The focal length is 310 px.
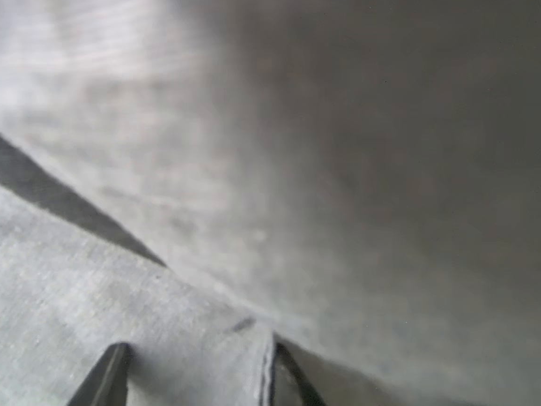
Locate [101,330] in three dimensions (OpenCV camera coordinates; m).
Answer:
(-0.046, 0.033, 0.080)

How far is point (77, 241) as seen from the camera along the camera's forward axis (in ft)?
0.252

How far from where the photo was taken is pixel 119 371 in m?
0.080

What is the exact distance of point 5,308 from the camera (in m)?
0.075

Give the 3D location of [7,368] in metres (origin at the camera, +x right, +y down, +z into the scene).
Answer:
(-0.075, 0.045, 0.078)

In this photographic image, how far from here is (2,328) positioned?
7.6 centimetres

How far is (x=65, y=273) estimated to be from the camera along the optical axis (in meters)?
0.077

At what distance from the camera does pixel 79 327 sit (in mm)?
79

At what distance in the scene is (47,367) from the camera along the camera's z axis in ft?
0.261

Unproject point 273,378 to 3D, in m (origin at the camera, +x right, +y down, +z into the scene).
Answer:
(0.000, 0.043, 0.089)

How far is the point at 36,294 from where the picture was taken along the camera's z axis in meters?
0.076

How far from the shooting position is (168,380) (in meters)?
0.083

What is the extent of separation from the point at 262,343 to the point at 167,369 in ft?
0.085
